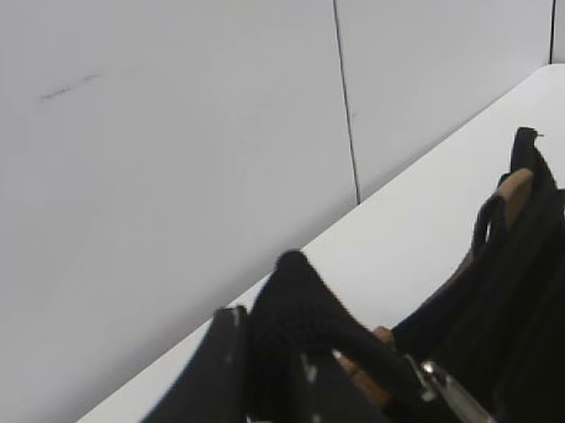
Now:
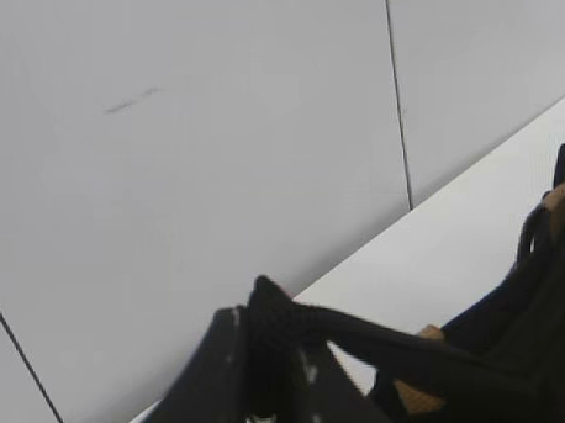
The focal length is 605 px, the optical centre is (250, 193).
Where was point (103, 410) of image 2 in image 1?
[41, 418]
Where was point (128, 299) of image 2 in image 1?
[68, 299]
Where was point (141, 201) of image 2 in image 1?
[80, 195]
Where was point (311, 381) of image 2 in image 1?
on the gripper
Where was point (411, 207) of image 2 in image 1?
[360, 202]
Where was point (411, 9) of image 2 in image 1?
[358, 1]
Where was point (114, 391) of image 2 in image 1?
[53, 398]
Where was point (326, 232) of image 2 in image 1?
[275, 227]
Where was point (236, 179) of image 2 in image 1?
[182, 172]
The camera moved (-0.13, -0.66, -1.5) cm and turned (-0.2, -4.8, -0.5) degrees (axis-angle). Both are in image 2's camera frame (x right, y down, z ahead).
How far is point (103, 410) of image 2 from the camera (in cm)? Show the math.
In image 1: (41, 418)
Lens distortion: small
Corrected for the turn = (41, 418) rotated by (0.2, 4.8, 0.5) degrees = (95, 408)
Disparity in x = 95 − 103 = -8 px, too small to triangulate
Depth ≈ 44.6 cm
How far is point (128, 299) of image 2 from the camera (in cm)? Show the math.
In image 1: (68, 299)
Lens distortion: small
Corrected for the turn = (68, 299) rotated by (0.2, 4.8, 0.5) degrees = (121, 293)
Disparity in x = 121 − 128 = -7 px, too small to triangulate
Depth ≈ 43.0 cm
